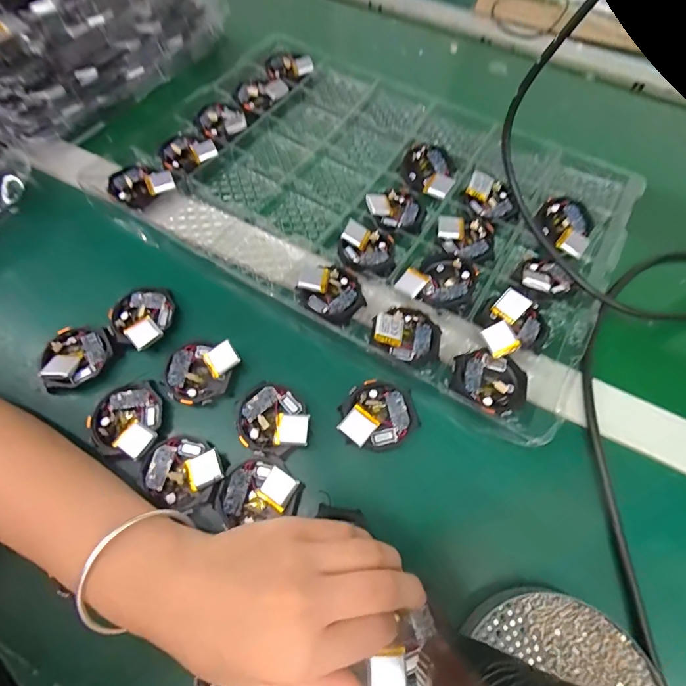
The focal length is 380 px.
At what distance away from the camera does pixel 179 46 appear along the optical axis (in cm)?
44.2

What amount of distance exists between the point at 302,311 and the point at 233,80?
29.9cm

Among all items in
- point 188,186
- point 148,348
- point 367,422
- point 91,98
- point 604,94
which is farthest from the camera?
point 604,94

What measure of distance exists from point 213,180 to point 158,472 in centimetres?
27.1

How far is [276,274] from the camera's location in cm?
32.2

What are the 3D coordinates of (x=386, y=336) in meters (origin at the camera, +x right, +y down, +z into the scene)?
(0.032, -0.005, 0.283)

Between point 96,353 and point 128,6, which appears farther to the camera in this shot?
point 128,6

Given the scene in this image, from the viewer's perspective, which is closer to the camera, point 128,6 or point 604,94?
point 128,6

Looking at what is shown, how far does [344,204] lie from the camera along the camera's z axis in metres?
0.364

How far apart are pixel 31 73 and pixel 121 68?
0.085m

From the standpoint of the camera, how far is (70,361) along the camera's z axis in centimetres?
27.8

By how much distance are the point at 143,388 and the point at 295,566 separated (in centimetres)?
16.7

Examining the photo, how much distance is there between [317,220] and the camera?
0.354 metres

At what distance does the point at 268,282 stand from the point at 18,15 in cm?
34.6

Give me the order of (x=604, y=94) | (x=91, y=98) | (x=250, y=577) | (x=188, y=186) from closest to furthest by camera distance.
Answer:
(x=250, y=577)
(x=188, y=186)
(x=91, y=98)
(x=604, y=94)

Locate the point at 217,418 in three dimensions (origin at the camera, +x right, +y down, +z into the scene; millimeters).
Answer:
(-91, 55, 274)

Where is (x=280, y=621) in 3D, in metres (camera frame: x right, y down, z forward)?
(-0.028, 0.125, 0.170)

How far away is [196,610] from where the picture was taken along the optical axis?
0.179 m

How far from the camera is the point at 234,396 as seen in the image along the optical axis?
0.928 feet

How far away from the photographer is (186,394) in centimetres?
27.6

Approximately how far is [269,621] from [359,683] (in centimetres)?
7.8

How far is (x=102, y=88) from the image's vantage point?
0.398 meters

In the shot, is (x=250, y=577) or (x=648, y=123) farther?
(x=648, y=123)
